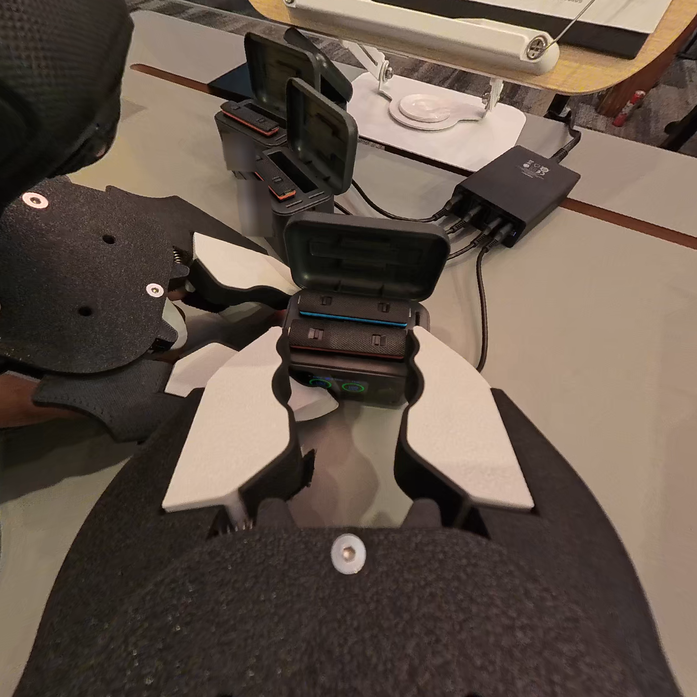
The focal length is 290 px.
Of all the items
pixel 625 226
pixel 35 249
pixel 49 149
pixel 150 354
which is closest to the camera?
pixel 49 149

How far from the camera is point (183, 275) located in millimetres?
126

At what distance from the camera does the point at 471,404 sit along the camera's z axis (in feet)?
0.279

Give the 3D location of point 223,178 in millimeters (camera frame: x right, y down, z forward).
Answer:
(-123, -166, 286)

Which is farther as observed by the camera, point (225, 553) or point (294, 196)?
point (294, 196)

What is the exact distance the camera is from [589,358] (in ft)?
0.669

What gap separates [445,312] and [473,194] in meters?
0.114

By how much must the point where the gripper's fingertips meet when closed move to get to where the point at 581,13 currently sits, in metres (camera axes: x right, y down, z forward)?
(0.141, -0.195, 0.033)

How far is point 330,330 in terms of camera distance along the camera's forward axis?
0.464ft

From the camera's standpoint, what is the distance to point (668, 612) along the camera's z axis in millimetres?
138

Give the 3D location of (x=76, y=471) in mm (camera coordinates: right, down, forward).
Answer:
(-147, 66, 158)

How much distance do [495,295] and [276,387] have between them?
0.200 meters

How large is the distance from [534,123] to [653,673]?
0.493 m

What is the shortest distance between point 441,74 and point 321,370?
276.5 centimetres

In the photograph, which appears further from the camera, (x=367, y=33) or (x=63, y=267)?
(x=367, y=33)

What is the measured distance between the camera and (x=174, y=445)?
0.239 feet

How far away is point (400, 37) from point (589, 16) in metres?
0.121

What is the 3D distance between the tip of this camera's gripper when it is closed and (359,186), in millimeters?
210

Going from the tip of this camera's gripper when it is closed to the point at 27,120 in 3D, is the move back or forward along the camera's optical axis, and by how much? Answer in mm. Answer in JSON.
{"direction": "back", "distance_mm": 104}

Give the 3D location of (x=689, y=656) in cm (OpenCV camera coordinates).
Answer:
(15.3, 13.8, 13.1)

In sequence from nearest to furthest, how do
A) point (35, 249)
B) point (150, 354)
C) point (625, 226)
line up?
point (35, 249), point (150, 354), point (625, 226)

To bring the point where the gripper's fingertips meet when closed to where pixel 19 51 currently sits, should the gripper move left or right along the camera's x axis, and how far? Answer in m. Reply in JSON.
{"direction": "left", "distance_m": 0.041}

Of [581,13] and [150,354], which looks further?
[581,13]

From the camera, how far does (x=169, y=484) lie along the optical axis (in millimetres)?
64

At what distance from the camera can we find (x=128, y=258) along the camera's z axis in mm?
110

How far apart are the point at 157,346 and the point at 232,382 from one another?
0.160 ft

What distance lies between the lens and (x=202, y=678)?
38 millimetres
